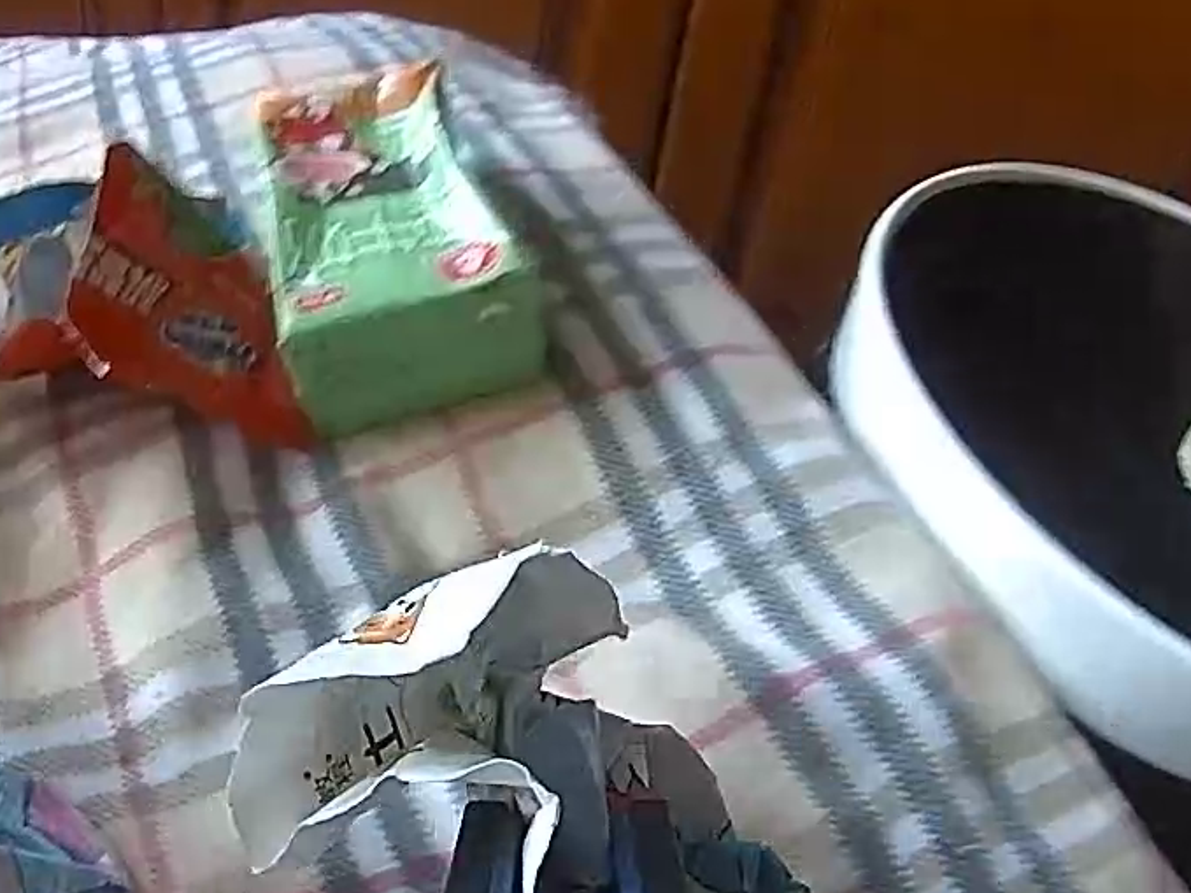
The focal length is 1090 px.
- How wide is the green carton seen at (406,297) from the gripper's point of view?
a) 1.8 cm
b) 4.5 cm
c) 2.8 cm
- b
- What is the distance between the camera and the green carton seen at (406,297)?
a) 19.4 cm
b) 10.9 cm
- a
